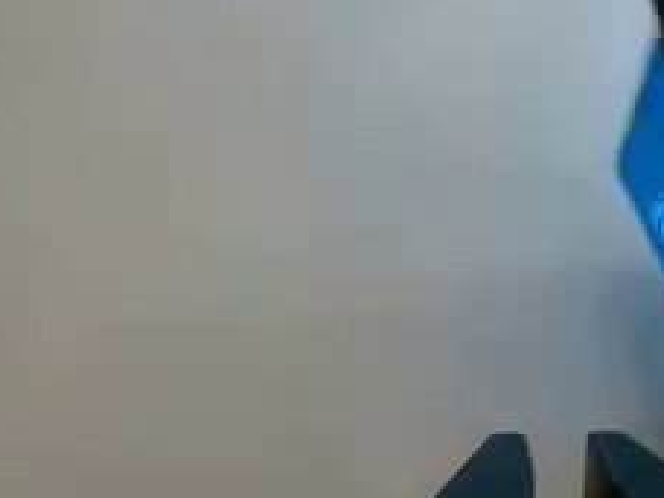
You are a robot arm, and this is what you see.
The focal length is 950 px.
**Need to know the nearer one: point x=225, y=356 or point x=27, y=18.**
Point x=225, y=356

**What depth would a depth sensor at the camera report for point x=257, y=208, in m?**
0.259 m

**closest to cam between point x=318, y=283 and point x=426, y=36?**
Point x=318, y=283

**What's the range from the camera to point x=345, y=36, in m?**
0.312 m

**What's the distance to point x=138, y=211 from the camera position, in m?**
0.254 m

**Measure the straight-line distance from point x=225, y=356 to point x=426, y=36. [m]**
0.143 m

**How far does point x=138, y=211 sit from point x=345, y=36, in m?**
0.098 m

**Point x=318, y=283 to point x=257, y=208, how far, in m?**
0.029 m

